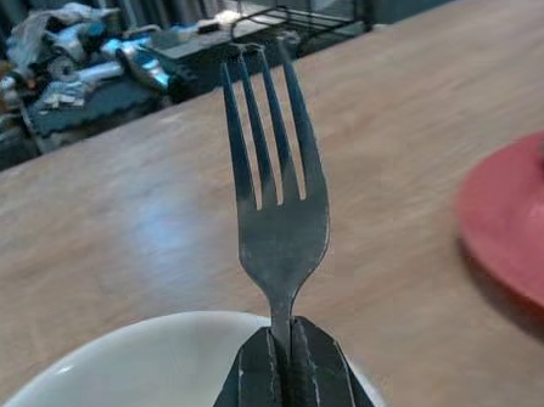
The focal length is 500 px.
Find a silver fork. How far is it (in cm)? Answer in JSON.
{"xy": [284, 235], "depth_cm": 12.2}
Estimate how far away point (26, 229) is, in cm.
39.5
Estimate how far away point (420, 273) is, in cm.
25.0
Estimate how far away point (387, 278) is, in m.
0.253
